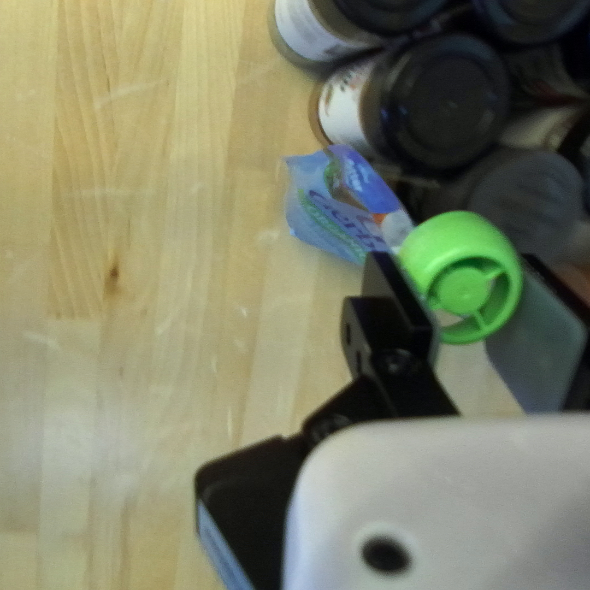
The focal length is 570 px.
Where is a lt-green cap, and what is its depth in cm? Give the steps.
Location: (460, 261)
Opposite edges: (435, 216), (498, 329)
Apparent size = sqrt((498 - 435)^2 + (329 - 216)^2) = 129 px
Physical size: about 3.3 cm
Depth = focal length * physical size / apparent size = 570 * 3.3 / 129 = 14.6 cm
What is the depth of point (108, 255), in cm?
30.0
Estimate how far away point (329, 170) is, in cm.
18.1
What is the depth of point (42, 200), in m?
0.288
